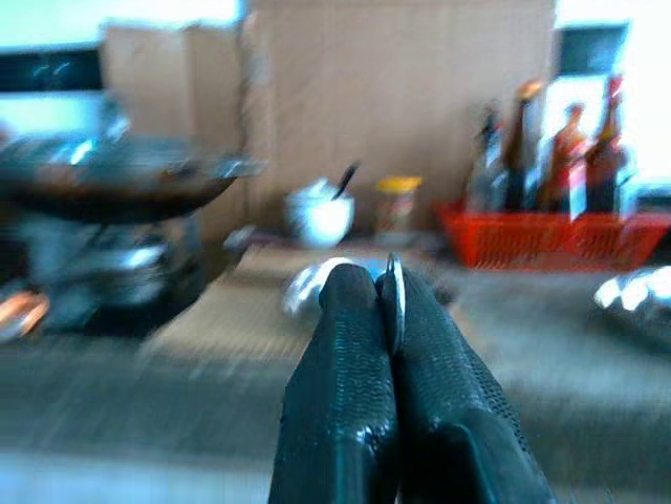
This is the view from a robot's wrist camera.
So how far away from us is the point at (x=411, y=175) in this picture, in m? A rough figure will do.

~0.78 m

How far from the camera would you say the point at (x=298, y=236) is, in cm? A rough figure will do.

~71 cm

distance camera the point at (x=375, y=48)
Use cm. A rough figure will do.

~74 cm

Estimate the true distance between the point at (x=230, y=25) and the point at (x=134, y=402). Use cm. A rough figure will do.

~69 cm

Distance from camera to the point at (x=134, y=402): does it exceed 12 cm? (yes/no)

Yes

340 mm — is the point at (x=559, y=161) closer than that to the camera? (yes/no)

No

